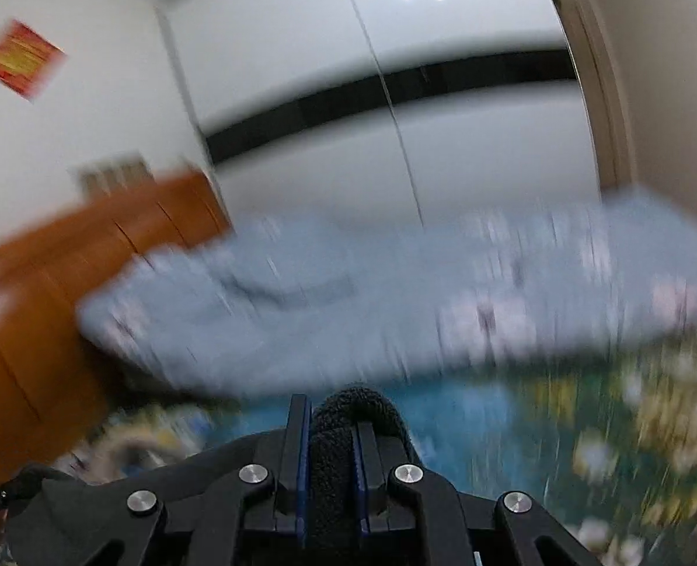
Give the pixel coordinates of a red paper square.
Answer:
(19, 56)

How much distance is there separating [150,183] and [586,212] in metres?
1.833

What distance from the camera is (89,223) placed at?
993mm

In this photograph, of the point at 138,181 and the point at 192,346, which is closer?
the point at 192,346

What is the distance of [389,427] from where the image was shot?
0.107 metres

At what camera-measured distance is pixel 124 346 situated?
79.8cm

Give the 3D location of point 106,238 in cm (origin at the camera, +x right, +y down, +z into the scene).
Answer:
(-84.1, -17.5, 104.0)

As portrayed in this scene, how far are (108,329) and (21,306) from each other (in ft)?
0.960

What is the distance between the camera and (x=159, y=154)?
1557mm

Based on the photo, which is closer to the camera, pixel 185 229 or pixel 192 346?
pixel 192 346

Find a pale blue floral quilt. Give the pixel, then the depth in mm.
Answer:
(384, 310), 901 mm

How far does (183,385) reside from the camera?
807 mm

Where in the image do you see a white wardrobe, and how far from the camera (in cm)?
(443, 104), 158.2 cm

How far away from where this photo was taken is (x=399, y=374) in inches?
27.61

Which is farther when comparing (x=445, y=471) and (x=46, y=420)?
(x=46, y=420)

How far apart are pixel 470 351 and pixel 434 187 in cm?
127.6

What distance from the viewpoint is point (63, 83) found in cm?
99.3

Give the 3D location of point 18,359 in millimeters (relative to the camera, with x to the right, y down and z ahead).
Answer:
(-870, 180, 625)

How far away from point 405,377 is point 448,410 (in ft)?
0.387

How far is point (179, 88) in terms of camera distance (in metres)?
1.745
